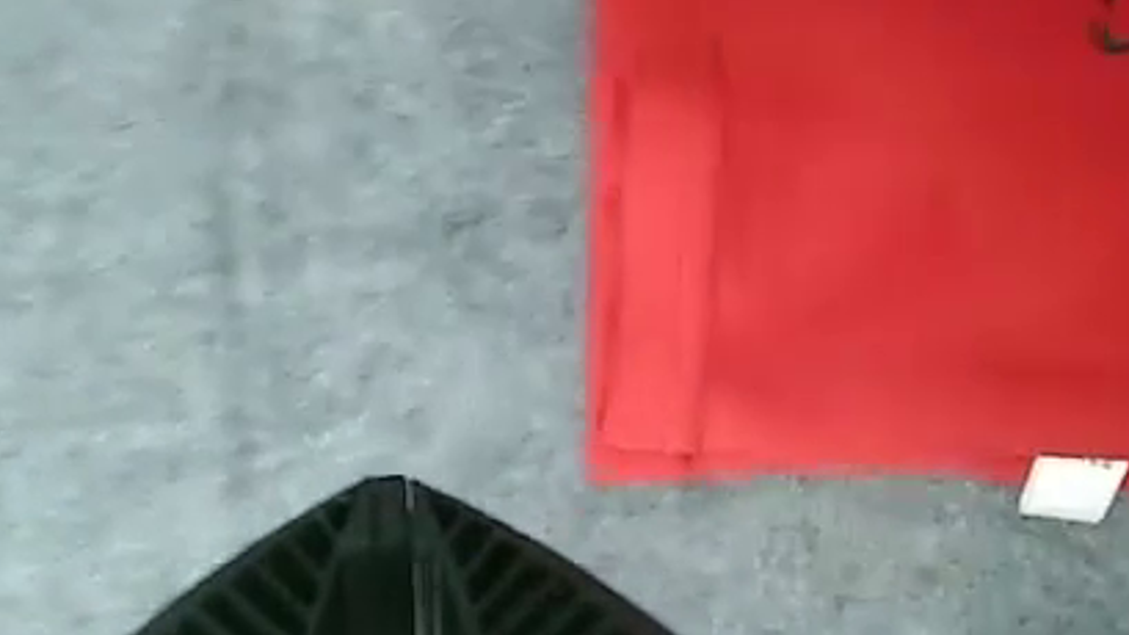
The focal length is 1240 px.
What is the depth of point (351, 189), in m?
0.225
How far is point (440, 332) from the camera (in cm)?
23.1
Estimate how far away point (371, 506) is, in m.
0.127
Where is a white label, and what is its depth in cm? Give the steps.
Position in the image: (1066, 490)
Opposite edges: (1028, 483), (1115, 494)
Apparent size = sqrt((1115 - 1028)^2 + (494 - 483)^2) = 88 px
True size ≈ 1.6 cm
Distance = focal length * true size / apparent size = 1240 * 1.6 / 88 = 22.5 cm
